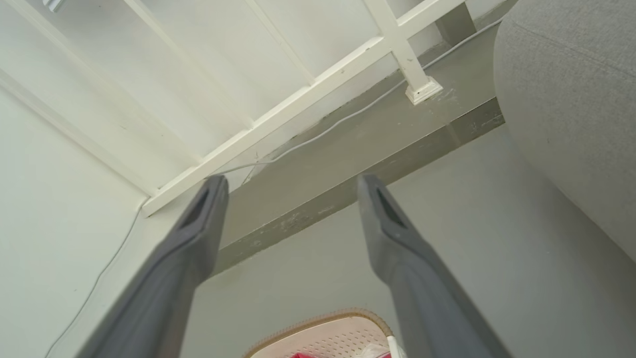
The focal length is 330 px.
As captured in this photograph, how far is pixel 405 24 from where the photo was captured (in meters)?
0.703

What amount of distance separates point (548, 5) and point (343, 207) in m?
0.567

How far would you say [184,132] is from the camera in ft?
3.403

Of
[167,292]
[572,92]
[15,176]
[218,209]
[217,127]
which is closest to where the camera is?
[167,292]

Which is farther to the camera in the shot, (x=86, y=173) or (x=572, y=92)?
(x=86, y=173)

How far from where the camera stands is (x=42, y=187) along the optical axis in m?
0.790

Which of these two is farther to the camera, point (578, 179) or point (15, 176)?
point (15, 176)

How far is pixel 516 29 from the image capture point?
0.382 m

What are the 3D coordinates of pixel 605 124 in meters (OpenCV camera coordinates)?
(0.242, -0.046, 0.292)

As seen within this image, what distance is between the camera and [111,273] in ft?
3.053

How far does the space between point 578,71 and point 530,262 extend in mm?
311

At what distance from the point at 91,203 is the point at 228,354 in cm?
56.6

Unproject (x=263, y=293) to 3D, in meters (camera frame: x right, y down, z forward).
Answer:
(-0.132, 0.275, 0.797)

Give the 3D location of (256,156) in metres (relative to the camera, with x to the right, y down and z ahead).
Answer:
(-0.209, -0.078, 1.100)

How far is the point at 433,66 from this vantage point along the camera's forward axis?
87.1 cm

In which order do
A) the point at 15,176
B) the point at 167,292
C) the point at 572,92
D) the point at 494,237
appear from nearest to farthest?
the point at 167,292 → the point at 572,92 → the point at 494,237 → the point at 15,176

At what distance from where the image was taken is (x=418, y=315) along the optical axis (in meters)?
0.070

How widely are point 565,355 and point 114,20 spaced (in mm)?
1154

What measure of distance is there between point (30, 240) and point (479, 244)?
3.457ft

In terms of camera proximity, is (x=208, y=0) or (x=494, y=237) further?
(x=208, y=0)

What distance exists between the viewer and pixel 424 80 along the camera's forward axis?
79.0 cm

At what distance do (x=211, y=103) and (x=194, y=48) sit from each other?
177mm

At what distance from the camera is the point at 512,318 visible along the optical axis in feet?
1.588
